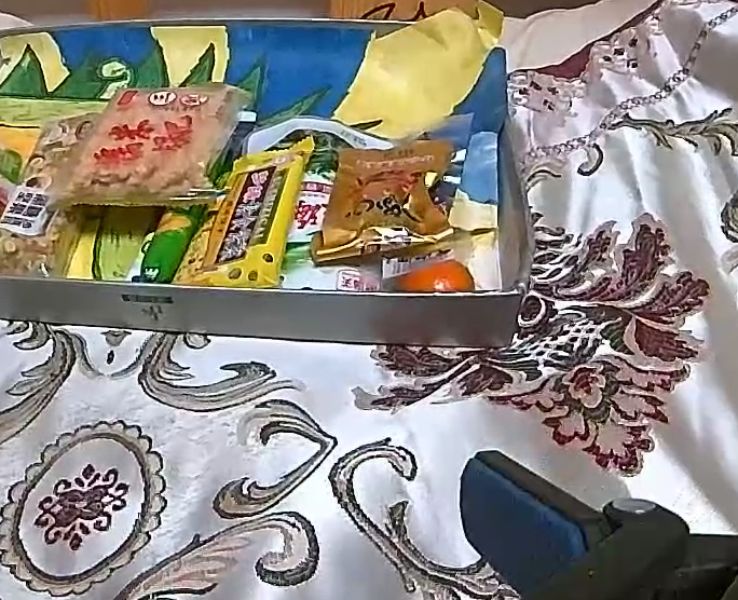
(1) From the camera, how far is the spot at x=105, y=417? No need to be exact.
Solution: about 31 centimetres
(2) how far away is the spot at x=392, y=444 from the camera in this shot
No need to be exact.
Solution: about 27 centimetres
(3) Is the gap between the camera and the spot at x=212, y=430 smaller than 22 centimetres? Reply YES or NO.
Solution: NO
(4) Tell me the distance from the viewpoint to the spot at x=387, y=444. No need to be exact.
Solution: about 27 centimetres
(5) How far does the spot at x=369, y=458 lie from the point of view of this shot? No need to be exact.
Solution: about 26 centimetres
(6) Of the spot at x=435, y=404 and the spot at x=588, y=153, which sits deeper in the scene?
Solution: the spot at x=588, y=153
